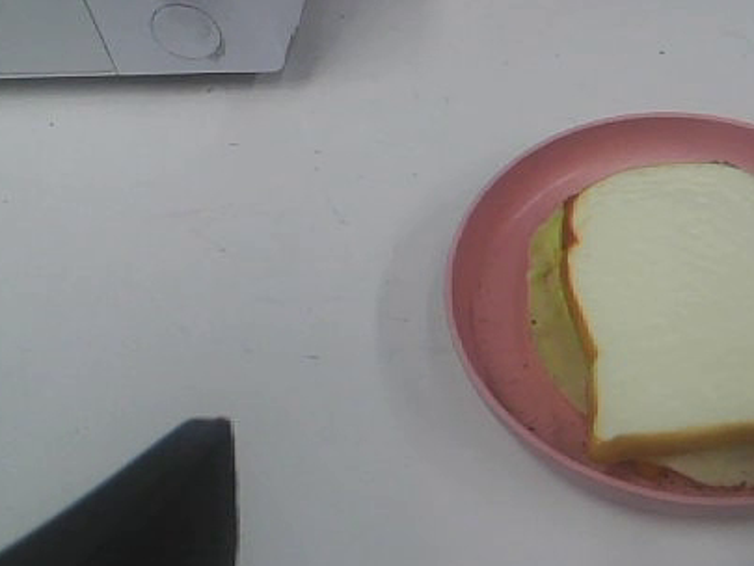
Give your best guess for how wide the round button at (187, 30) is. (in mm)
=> 36 millimetres
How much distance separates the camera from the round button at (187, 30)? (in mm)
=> 499 millimetres
